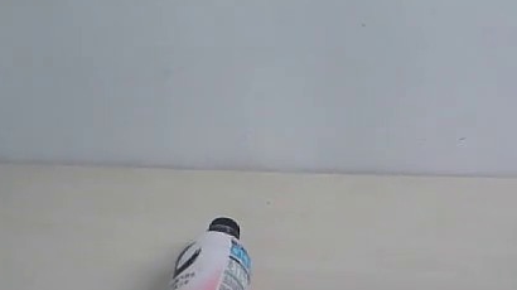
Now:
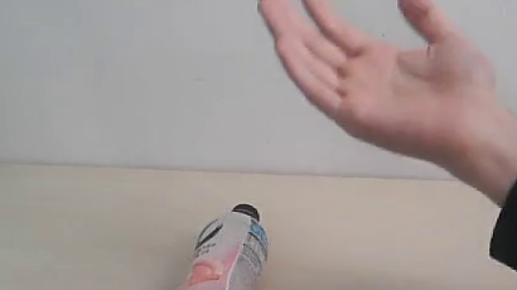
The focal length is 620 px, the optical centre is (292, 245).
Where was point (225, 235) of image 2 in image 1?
[204, 262]
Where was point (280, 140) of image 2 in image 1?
[258, 137]
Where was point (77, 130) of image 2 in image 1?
[40, 131]
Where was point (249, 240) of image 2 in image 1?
[229, 265]
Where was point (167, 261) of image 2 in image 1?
[144, 281]
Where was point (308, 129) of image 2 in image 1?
[287, 125]
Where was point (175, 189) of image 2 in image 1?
[150, 193]
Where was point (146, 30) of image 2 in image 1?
[106, 25]
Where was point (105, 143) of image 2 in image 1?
[71, 143]
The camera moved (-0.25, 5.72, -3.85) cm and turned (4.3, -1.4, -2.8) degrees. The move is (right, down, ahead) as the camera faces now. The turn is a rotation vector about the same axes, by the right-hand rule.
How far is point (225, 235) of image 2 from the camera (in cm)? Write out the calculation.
Match in image 1: (204, 262)
Lens distortion: small
Without the rotation = (204, 262) rotated by (-4.3, 1.4, 2.8) degrees = (217, 305)
Shift in y = 305 - 235 = 70 px
Pixels from centre = 305 - 245 = 60 px
Depth = (focal length · move down - pixels from centre · move ahead) / shift = (620 · 5.72 - 60 · (-3.85)) / 70 = (3546.4 - (-231)) / 70 = 3777.4 / 70 = 54.0 cm
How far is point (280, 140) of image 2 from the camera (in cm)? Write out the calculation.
Match in image 1: (258, 137)
Lens distortion: small
Without the rotation = (258, 137) rotated by (-4.3, 1.4, 2.8) degrees = (278, 183)
Shift in y = 183 - 140 = 43 px
Pixels from centre = 183 - 245 = -62 px
Depth = (focal length · move down - pixels from centre · move ahead) / shift = (620 · 5.72 - (-62) · (-3.85)) / 43 = (3546.4 - 238.7) / 43 = 3307.7 / 43 = 76.9 cm
